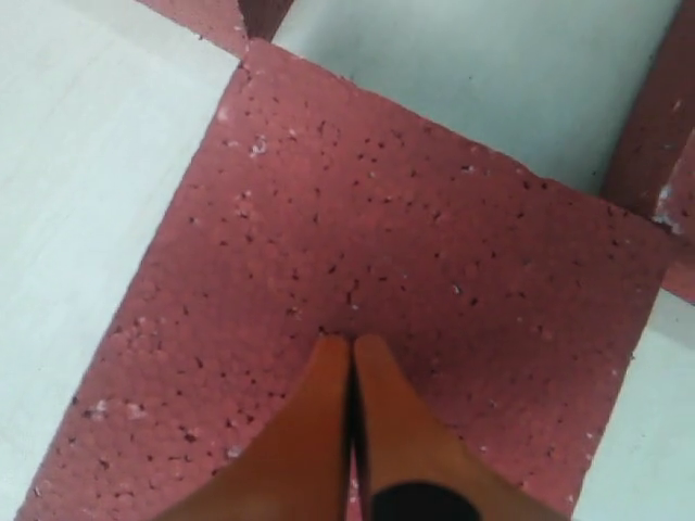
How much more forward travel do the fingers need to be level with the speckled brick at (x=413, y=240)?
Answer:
1.3 centimetres more.
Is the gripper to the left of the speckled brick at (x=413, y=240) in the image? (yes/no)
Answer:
Yes.
